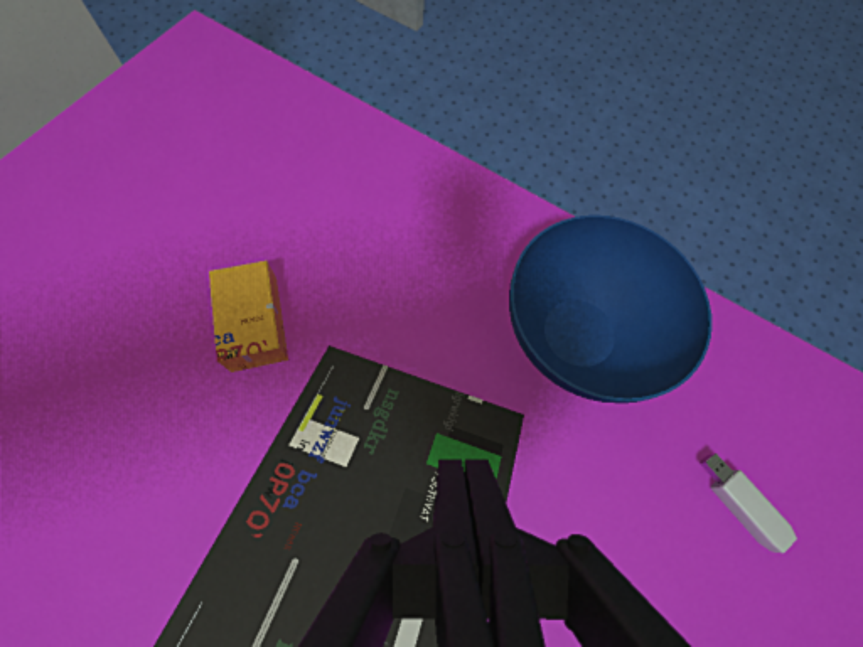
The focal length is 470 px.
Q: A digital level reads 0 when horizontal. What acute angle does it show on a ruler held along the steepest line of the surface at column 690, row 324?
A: 73 deg
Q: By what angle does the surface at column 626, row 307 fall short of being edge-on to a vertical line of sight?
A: 48 deg
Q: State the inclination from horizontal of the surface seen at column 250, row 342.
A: 1 deg
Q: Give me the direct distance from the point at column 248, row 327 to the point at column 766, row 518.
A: 26.7 cm
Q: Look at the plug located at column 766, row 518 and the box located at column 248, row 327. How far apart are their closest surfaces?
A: 22.0 cm
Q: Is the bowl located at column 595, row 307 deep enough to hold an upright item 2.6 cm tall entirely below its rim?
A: Yep
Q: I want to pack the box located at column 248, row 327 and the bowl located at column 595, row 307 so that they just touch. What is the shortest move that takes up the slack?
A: 11.4 cm
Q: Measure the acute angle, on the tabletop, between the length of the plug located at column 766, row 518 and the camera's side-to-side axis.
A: 54 deg
